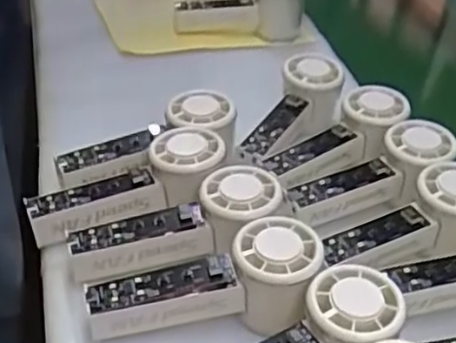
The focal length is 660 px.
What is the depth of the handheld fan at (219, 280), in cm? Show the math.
Edge pixels: (89, 328), (319, 239)
Actual span ≈ 16.0 cm
Span in the image = √((319 - 89)² + (328 - 239)²) = 247 px
Depth = focal length × actual span / span in the image = 660 × 16.0 / 247 = 42.8 cm
